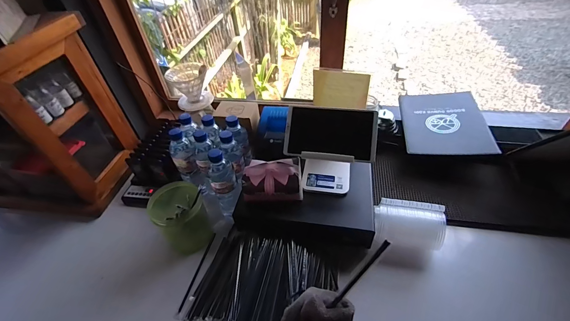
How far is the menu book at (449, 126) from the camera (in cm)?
86.7
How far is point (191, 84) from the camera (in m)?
0.74
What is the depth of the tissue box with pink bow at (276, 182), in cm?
65.6
